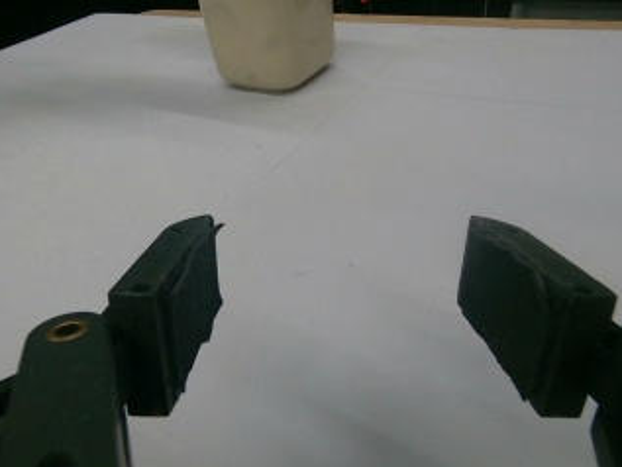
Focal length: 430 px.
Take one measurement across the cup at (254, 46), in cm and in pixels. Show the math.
Real size ≈ 9.4 cm
Edges: (210, 46), (332, 46)
Size in pixels = 332 − 210 = 122 px
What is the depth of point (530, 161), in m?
0.22
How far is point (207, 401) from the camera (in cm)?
14.1
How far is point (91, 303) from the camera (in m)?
0.18
